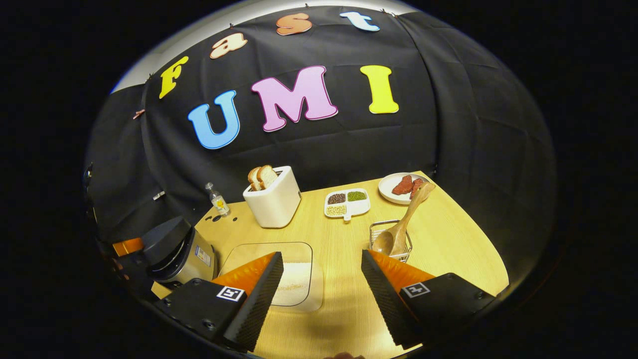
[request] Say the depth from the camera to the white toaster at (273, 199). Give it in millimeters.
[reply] 486
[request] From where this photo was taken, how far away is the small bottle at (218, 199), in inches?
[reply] 25.0
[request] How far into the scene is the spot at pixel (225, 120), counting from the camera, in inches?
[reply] 24.7
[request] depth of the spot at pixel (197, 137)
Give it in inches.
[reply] 25.4
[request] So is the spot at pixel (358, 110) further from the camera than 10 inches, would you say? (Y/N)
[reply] Y.
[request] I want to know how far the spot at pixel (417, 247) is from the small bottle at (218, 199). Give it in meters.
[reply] 0.794
